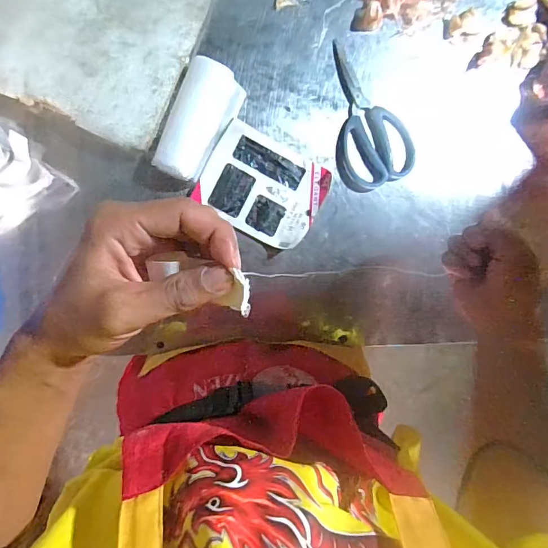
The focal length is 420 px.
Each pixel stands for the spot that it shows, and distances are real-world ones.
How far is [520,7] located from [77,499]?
2.385ft

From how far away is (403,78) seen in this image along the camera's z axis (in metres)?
0.554

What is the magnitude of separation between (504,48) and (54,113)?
576mm

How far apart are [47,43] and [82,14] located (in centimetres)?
5.3

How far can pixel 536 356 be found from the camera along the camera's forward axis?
1.267 ft

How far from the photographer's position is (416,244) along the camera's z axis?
0.565 m

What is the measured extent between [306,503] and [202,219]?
167mm

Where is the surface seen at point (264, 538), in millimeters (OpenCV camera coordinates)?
(-5, 137, 216)

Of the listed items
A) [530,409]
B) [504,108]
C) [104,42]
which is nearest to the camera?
[530,409]

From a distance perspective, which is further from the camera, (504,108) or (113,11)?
(504,108)

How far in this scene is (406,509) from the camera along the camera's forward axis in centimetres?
23.6

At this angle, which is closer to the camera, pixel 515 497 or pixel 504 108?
pixel 515 497

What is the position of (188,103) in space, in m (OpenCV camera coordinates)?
(-0.104, -0.207, 0.506)

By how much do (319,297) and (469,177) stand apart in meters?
0.266

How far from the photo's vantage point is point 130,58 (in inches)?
19.34

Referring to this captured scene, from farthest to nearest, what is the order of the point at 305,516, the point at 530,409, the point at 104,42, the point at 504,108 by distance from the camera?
the point at 504,108 > the point at 104,42 > the point at 530,409 > the point at 305,516

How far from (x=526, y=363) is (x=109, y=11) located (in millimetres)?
594

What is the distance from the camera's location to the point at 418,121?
566 mm

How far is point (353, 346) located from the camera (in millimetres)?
583

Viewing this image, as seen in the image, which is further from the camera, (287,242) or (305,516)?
(287,242)

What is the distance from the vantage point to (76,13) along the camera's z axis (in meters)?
0.484

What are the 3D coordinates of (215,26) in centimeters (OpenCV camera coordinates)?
(-7.4, -30.9, 52.0)

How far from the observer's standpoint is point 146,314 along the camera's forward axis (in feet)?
0.721
